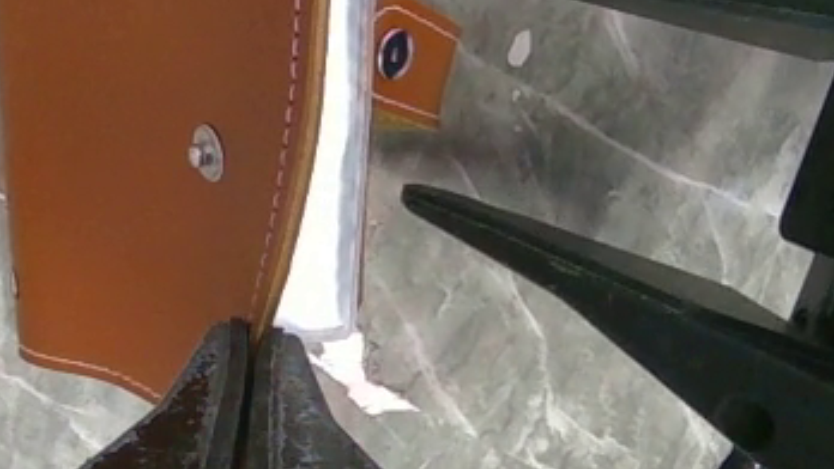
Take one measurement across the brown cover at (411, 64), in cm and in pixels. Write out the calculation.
True size ≈ 2.5 cm
Endpoints: (402, 122), (421, 4)
Size in pixels = √((421 − 402)² + (122 − 4)²) = 120 px
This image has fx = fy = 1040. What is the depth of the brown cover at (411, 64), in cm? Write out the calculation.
Depth = focal length × true size ÷ size in pixels = 1040 × 2.5 ÷ 120 = 21.7 cm
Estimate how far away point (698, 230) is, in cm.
26.6
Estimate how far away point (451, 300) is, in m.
0.247
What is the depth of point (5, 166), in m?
0.201
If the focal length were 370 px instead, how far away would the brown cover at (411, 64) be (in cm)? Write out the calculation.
Depth = focal length × true size ÷ size in pixels = 370 × 2.5 ÷ 120 = 7.7 cm
